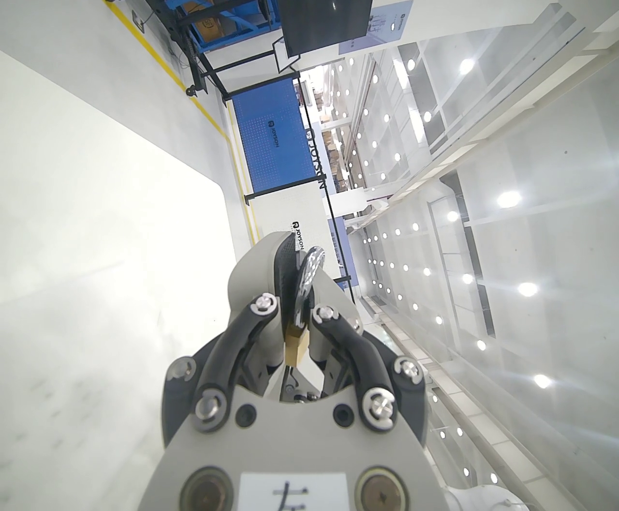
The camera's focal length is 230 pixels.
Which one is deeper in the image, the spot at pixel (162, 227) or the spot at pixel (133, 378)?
the spot at pixel (162, 227)
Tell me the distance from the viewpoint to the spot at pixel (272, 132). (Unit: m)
approx. 3.29 meters
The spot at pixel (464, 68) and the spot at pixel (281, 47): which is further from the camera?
the spot at pixel (464, 68)
